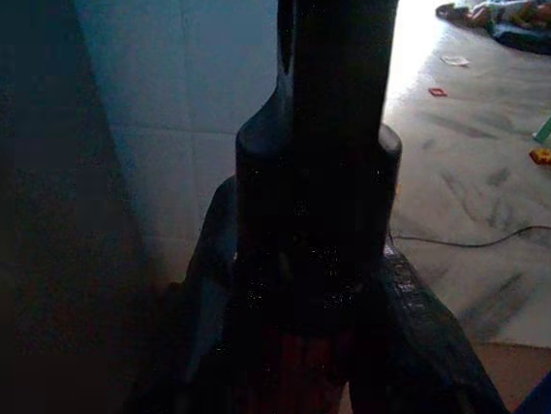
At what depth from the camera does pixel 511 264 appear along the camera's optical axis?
41.76 inches

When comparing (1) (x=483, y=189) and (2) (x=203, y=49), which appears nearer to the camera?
(2) (x=203, y=49)

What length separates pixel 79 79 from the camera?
45.2 cm

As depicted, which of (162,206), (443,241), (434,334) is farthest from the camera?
(443,241)

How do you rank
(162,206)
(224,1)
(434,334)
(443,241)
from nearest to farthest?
1. (434,334)
2. (224,1)
3. (162,206)
4. (443,241)

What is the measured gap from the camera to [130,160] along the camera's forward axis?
62.4cm

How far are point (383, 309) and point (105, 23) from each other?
53.9 cm

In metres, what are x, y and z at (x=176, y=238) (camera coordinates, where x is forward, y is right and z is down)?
(0.743, -0.187, 0.061)

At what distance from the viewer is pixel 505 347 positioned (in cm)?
87.7

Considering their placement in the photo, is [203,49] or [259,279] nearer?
[259,279]

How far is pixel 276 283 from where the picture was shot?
65 mm

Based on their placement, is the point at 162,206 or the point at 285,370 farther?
the point at 162,206

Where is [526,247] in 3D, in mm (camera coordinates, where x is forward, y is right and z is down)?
(1108, 696, 113)

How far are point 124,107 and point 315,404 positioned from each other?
1.843ft

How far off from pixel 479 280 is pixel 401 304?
1085mm

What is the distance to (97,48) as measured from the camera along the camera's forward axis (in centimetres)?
50.8

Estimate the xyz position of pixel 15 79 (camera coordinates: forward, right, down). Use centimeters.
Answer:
(33.2, -22.2, -10.8)

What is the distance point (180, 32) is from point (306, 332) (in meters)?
0.50

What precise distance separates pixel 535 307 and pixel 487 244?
0.680 feet

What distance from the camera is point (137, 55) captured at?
0.51 metres

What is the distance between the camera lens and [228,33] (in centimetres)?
48.5

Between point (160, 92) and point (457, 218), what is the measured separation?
96.7 centimetres

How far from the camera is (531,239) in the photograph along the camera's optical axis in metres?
1.13
